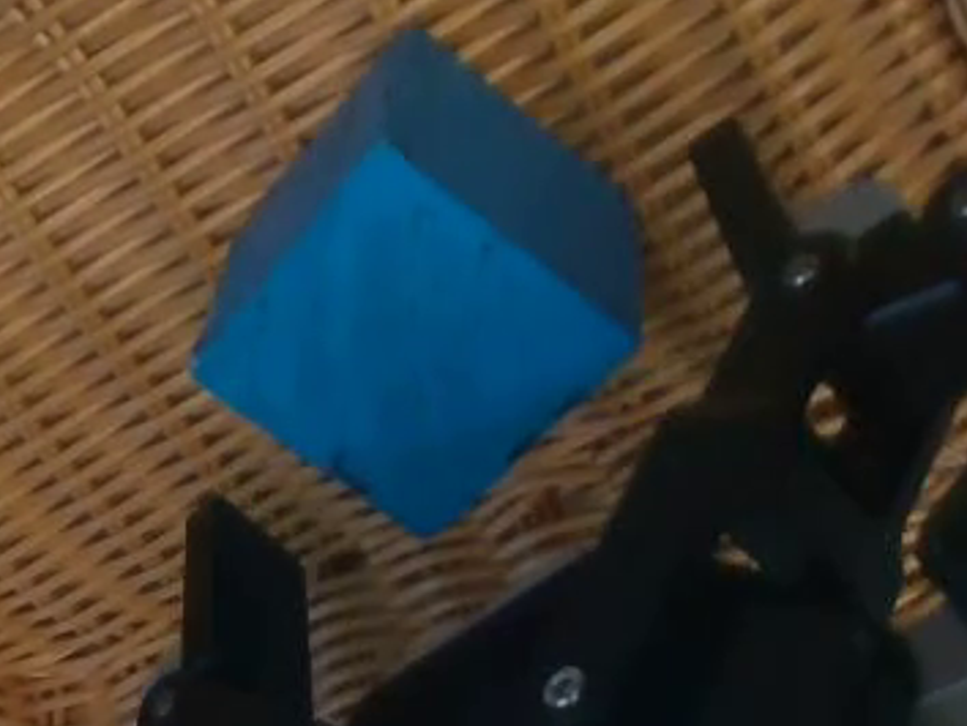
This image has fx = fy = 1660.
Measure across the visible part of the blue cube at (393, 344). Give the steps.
Real size ≈ 6.8 cm
Edge pixels: (301, 460), (557, 140)
Apparent size = √((557 − 301)² + (460 − 140)²) = 410 px
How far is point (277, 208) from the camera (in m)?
0.27
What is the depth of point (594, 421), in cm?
31.1
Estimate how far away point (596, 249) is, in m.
0.25
